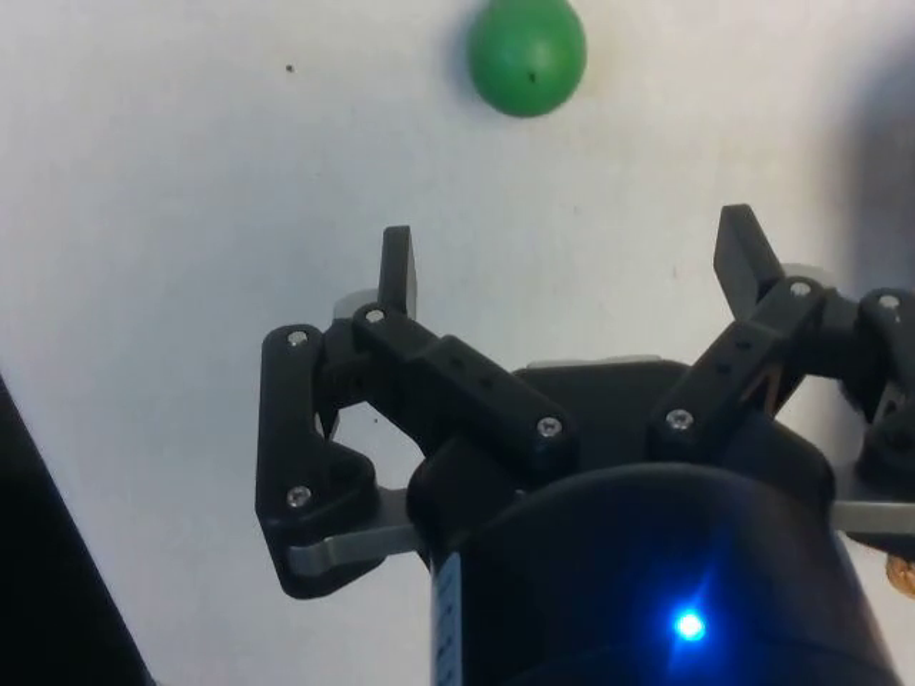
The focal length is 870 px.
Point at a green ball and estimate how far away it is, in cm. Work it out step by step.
Location: (525, 43)
Edge pixels: (469, 58), (585, 58)
Size in the image = 585 - 469 = 116 px
Actual size ≈ 4.0 cm
Depth = focal length · actual size / size in the image = 870 · 4.0 / 116 = 30.0 cm
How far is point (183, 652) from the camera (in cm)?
58.3
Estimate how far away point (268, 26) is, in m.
0.331
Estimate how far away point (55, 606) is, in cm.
55.0
